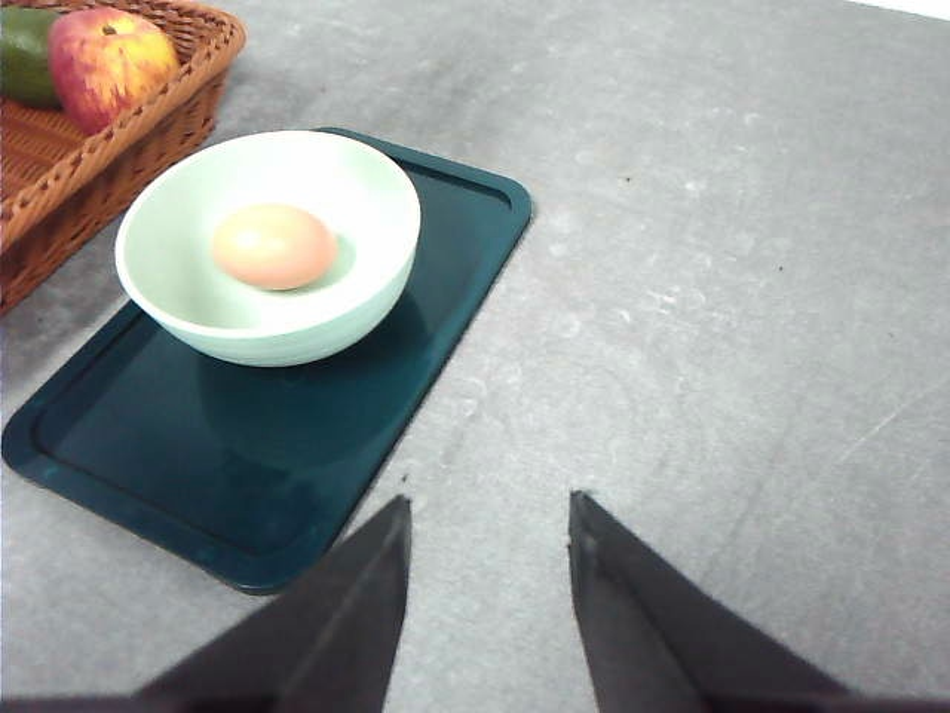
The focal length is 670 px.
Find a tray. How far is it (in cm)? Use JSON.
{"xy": [235, 467], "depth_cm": 29.7}
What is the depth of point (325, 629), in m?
0.079
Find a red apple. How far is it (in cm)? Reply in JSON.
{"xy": [110, 55], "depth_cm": 36.6}
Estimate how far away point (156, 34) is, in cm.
38.1
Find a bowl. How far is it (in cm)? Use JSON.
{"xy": [334, 177], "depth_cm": 34.7}
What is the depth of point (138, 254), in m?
0.296
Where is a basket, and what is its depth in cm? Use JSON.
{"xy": [70, 178], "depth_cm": 31.9}
